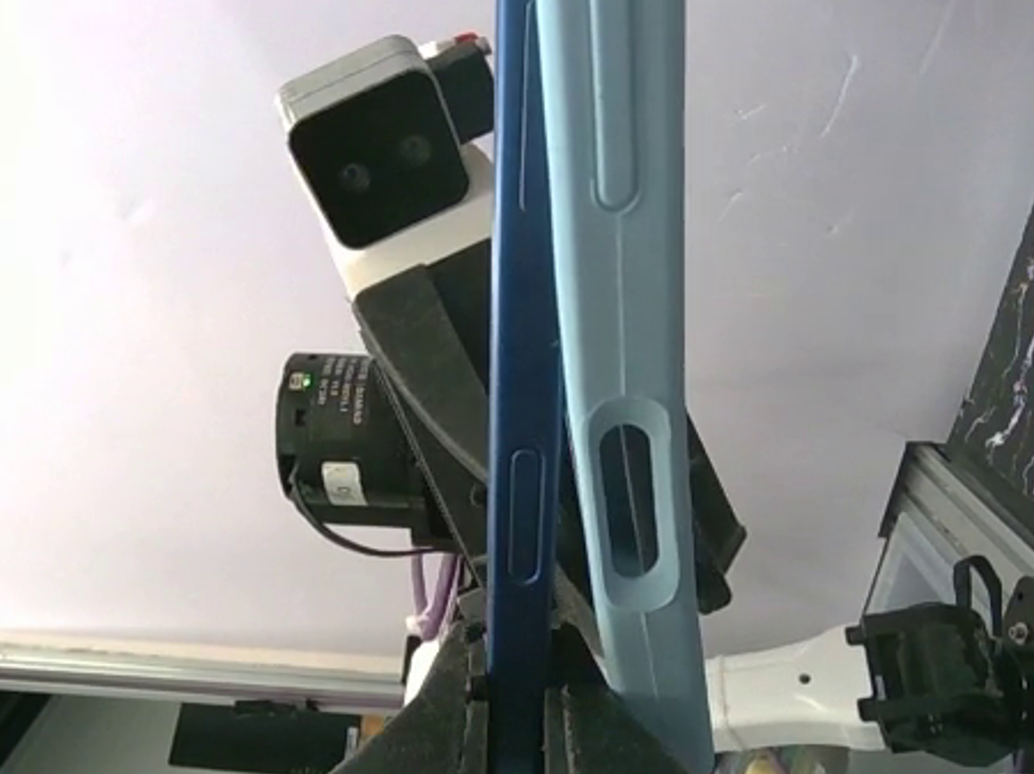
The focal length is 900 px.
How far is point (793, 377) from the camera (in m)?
0.77
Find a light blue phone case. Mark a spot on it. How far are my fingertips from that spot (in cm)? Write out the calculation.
Where the fingertips would meet: at (523, 643), depth ≈ 14.9 cm
Light blue phone case: at (610, 14), depth ≈ 7.8 cm
Ahead = object depth − fingertip depth = 7.8 − 14.9 = -7.1 cm
Right of the fingertips ≈ 0.8 cm
Down from the fingertips ≈ -6.4 cm
Straight-line distance = √(ahead² + right² + down²) = √((-7.1)² + 0.8² + (-6.4)²) = 9.6 cm
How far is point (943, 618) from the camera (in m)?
0.52
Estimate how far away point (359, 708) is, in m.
0.87
